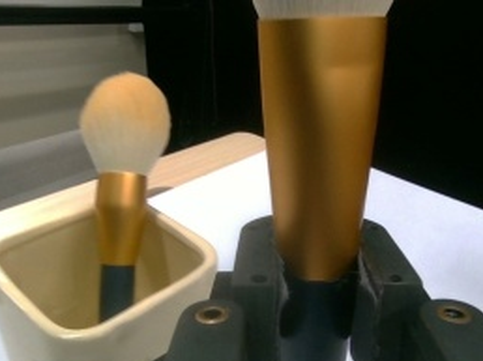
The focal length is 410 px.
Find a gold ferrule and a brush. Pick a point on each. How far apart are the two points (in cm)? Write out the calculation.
Gold ferrule: pixel (322, 51), depth ≈ 5.8 cm
Brush: pixel (124, 120), depth ≈ 18.7 cm
Difference in the image plane ≈ 7.9 cm
Depth difference = 18.7 - 5.8 = 12.9 cm
Distance = √(difference in the image plane² + depth difference²) = √(7.9² + 12.9²) = 15.1 cm
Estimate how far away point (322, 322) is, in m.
0.081
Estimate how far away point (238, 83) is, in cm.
132.5
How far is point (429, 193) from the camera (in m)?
0.532
